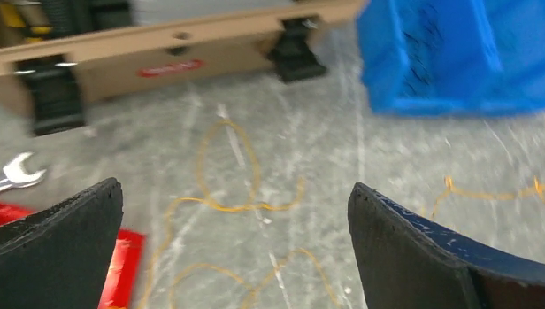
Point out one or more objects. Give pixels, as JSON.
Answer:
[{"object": "red bin", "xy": [118, 267]}]

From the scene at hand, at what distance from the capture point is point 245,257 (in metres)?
0.50

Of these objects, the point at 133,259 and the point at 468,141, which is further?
the point at 468,141

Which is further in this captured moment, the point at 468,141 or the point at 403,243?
the point at 468,141

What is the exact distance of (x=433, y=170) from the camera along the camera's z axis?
2.003 ft

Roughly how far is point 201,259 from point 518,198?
0.52 meters

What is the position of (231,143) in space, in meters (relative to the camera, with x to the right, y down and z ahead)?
(-0.058, -0.015, 0.531)

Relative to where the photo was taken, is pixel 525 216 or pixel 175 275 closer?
pixel 175 275

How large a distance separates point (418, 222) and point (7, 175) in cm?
48.8

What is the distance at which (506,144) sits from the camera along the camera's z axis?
26.11 inches

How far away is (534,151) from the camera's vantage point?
0.68 m

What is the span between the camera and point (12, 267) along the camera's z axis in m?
0.08

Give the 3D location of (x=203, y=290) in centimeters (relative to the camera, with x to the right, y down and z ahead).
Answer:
(-8.6, 16.9, 47.4)

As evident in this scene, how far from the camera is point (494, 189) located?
0.63 metres

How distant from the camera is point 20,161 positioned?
0.45 meters

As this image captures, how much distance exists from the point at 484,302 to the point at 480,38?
1.939 feet

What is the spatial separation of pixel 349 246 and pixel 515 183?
320 mm

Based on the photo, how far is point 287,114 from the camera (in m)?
0.57
